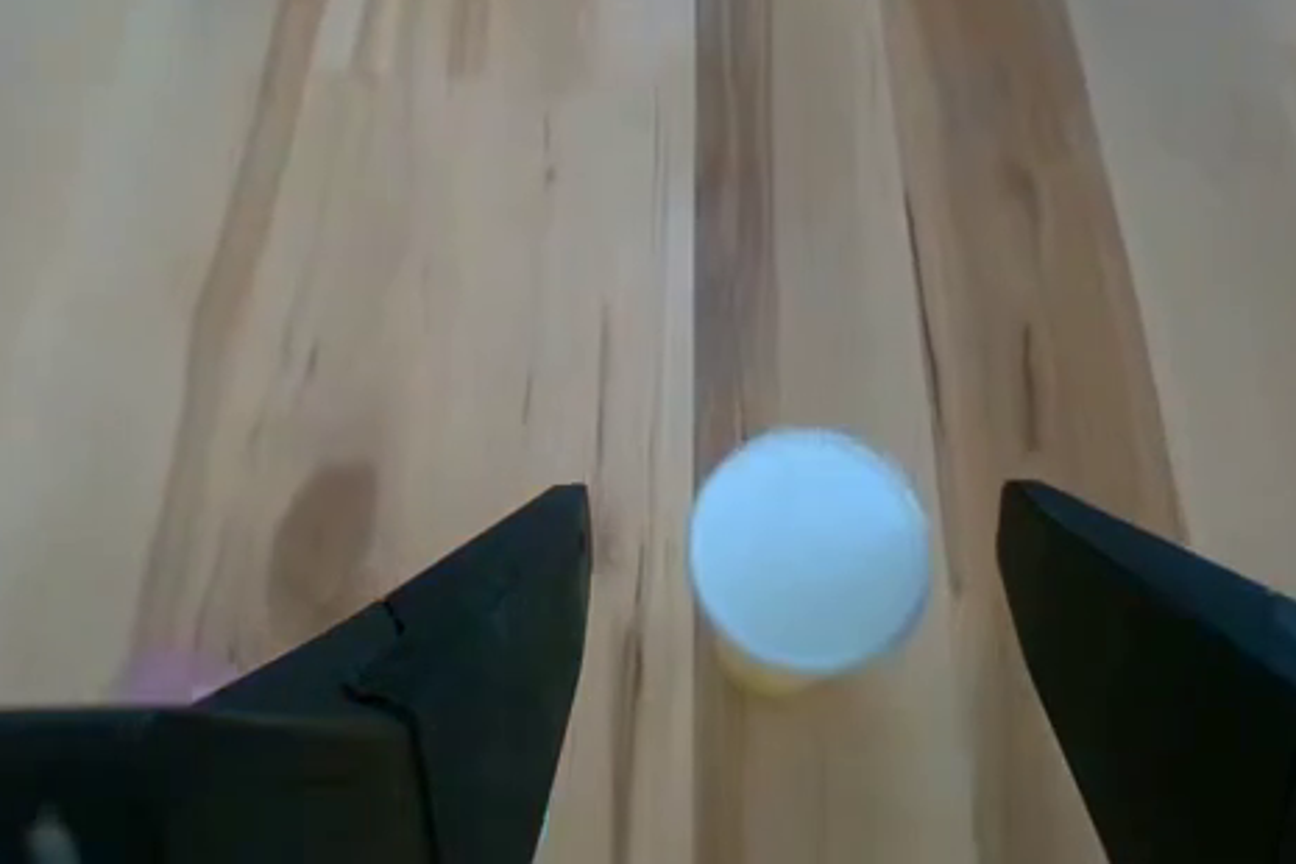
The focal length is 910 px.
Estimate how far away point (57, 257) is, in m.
0.182
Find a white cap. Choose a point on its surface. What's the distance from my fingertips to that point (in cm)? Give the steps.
Where the fingertips would meet: pixel (810, 516), depth ≈ 10.9 cm
White cap: pixel (809, 556), depth ≈ 9.7 cm
Forward = object depth − fingertip depth = 9.7 − 10.9 = -1.2 cm
Right of the fingertips ≈ -0.1 cm
Down from the fingertips ≈ 0.2 cm
Distance = √(forward² + right² + down²) = √((-1.2)² + (-0.1)² + 0.2²) = 1.2 cm
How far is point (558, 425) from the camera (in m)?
0.169
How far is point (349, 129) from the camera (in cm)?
19.6
